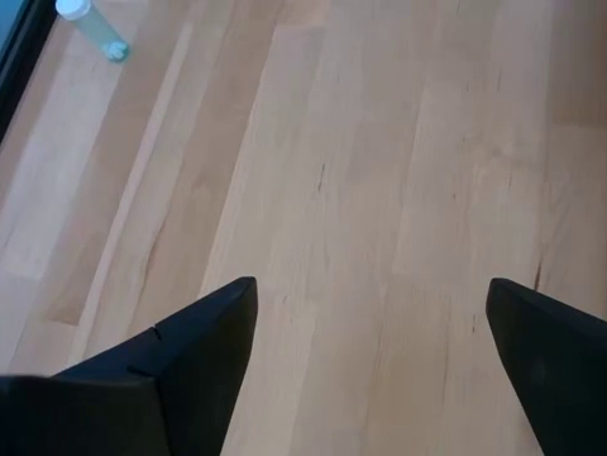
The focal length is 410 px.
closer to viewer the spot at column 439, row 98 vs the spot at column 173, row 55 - The spot at column 439, row 98.
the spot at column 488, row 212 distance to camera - 28.8 cm.
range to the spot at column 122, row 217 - 35.6 cm.
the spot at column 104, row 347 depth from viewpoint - 32.5 cm.
